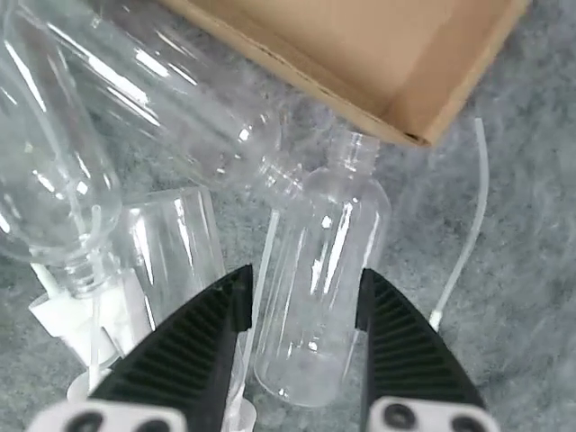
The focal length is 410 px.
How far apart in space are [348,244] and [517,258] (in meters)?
0.08

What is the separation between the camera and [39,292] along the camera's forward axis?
198 mm

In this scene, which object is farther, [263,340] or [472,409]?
[263,340]

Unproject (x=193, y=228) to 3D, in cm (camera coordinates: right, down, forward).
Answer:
(-4.3, 0.6, 19.3)

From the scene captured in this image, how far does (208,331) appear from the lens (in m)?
0.10

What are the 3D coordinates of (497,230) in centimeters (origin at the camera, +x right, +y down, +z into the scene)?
(10.2, 0.7, 19.6)

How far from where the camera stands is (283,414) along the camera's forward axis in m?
0.22

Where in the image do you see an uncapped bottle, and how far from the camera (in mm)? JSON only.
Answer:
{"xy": [326, 256], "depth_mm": 197}

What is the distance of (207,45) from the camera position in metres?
0.17

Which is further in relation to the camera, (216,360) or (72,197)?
(72,197)

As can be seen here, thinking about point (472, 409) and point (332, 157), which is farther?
point (332, 157)

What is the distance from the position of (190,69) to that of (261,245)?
8.5 centimetres

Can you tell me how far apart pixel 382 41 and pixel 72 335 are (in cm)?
19.1

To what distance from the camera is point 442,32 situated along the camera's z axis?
0.17 metres

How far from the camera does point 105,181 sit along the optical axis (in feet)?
0.61

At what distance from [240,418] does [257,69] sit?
0.577 feet

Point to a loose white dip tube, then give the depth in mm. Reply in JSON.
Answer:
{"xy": [471, 238], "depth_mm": 198}

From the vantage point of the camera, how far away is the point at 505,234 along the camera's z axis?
19.7 cm

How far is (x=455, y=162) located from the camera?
0.19 meters
